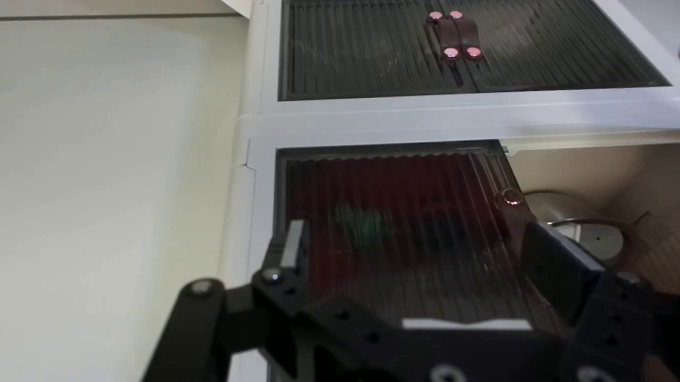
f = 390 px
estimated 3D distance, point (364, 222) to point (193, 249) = 35.6 centimetres
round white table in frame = False
